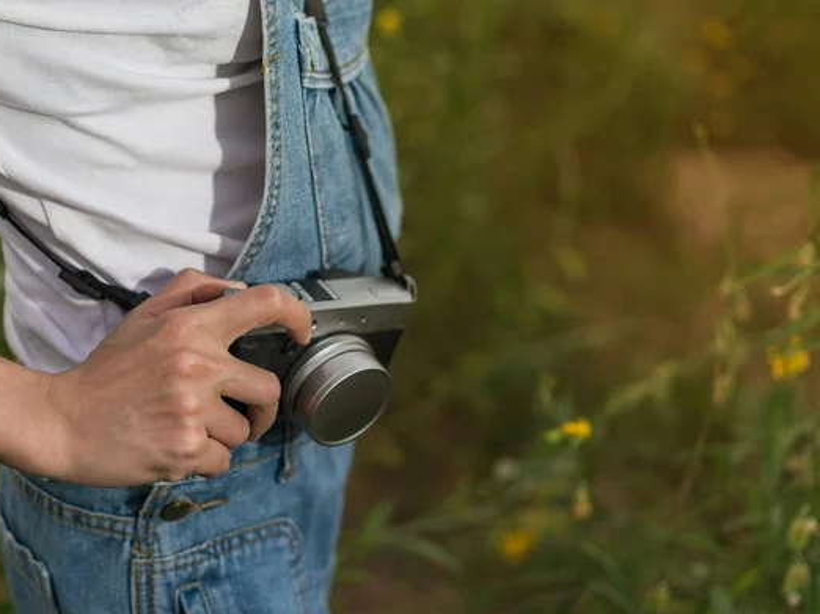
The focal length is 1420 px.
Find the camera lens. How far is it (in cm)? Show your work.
Location: (338, 390)
Opposite edges: (318, 442), (360, 338)
Size in pixels = √((360 - 318)² + (442 - 338)²) = 112 px
Actual size ≈ 5.5 cm
Depth = focal length · actual size / size in pixels = 1420 · 5.5 / 112 = 69.7 cm
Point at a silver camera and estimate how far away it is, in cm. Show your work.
Location: (335, 352)
Opposite edges: (300, 424), (373, 277)
Size in pixels = √((373 - 300)² + (424 - 277)²) = 164 px
Actual size ≈ 8.1 cm
Depth = focal length · actual size / size in pixels = 1420 · 8.1 / 164 = 70.1 cm
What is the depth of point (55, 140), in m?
0.65
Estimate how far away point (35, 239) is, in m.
0.68
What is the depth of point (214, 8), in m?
0.65
